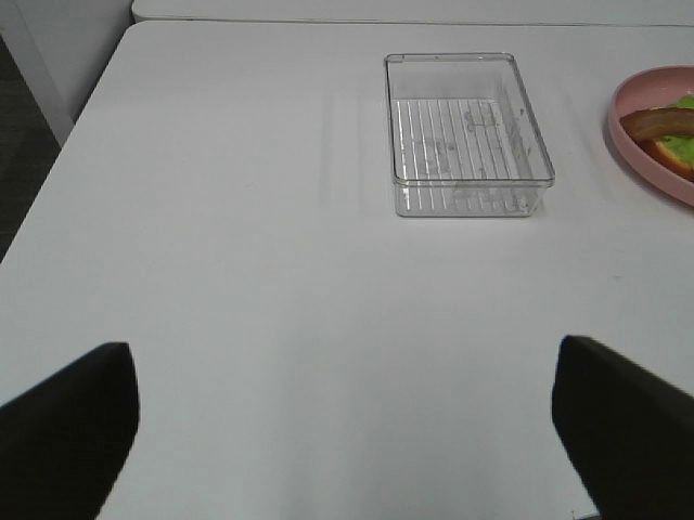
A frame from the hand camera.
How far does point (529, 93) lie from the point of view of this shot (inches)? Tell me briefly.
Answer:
The camera is separated from point (529, 93) by 23.5 in.
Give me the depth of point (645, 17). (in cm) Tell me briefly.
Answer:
The distance between the lens and point (645, 17) is 69.6 cm.
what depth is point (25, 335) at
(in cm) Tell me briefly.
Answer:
The distance from the camera to point (25, 335) is 39.7 cm.
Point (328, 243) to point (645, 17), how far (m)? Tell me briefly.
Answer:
Straight-line distance, point (328, 243) to point (645, 17): 0.549 m.
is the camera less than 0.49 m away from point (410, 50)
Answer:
nope
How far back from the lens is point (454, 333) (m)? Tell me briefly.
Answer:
From the viewpoint of this photo, point (454, 333) is 0.400 m away.
